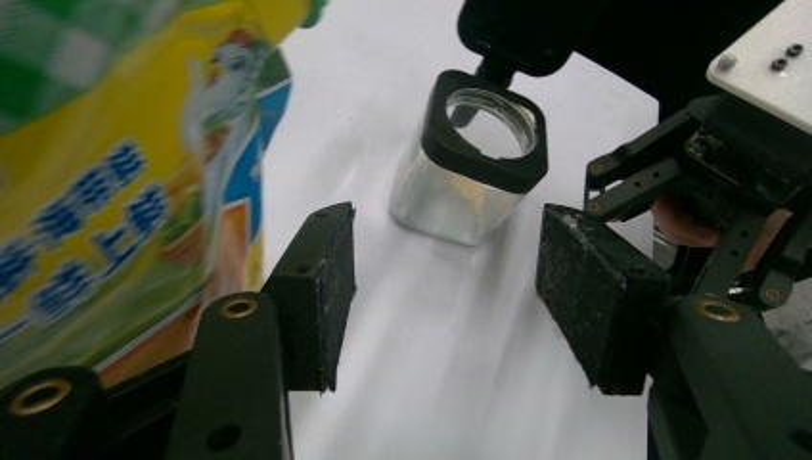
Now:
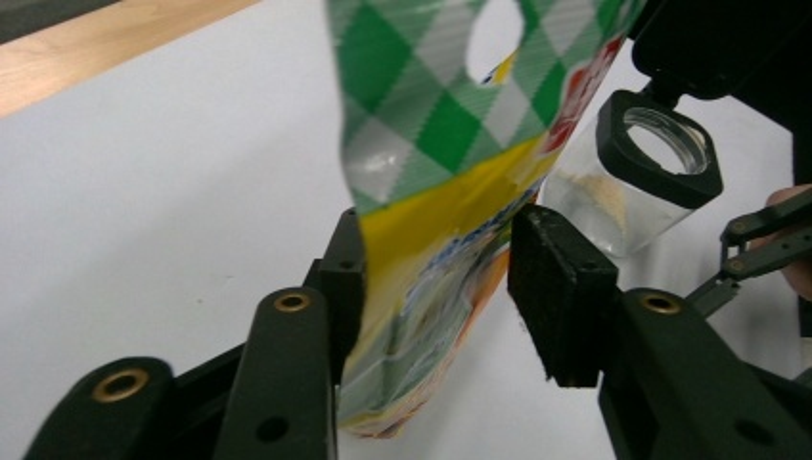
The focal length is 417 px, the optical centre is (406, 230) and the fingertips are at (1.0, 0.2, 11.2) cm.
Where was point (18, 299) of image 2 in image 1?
out of view
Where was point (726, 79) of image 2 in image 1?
[553, 54]
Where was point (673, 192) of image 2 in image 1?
[498, 178]
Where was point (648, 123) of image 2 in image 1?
[485, 104]
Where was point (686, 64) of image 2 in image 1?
[513, 40]
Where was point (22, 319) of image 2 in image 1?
out of view
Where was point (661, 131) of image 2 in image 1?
[498, 111]
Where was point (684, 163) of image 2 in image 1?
[520, 144]
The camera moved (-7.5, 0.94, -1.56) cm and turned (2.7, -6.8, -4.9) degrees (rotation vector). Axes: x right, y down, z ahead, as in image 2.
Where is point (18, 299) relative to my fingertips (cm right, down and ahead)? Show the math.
Match in image 1: out of view, so can't triangulate
Estimated depth ~ 19.0 cm
Right of the camera = (x - centre x) * depth / focal length = (18 - 406) * 19.0 / 417 = -17.7 cm
Down from the camera = (y - centre y) * depth / focal length = (299 - 230) * 19.0 / 417 = 3.1 cm
Offset = (right, down, depth) - fingertips = (-17.7, 3.1, 19.0) - (1.0, 0.2, 11.2) = (-18.7, 2.9, 7.8) cm
Would closing now pinch that exact spot? no
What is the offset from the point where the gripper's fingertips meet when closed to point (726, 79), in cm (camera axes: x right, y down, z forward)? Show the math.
Match in image 1: (553, 54)
Lens distortion: small
Without the rotation = (553, 54) rotated by (-2.7, 6.8, 4.9) degrees = (622, 84)
Parallax in x = 622 - 726 = -104 px
Pixels from centre = 622 - 406 = 216 px
Depth = (focal length * move right - pixels from centre * move ahead) / parallax = (417 * (-7.5) - 216 * (-1.56)) / (-104) = (-3127.5 - (-336.96)) / (-104) = -2790.54 / (-104) = 26.8 cm
Right of the camera ~ 20.9 cm
Down from the camera ~ -9.8 cm
Offset = (right, down, depth) - fingertips = (20.9, -9.8, 26.8) - (1.0, 0.2, 11.2) = (19.9, -10.0, 15.6) cm
Would closing now pinch that exact spot? no
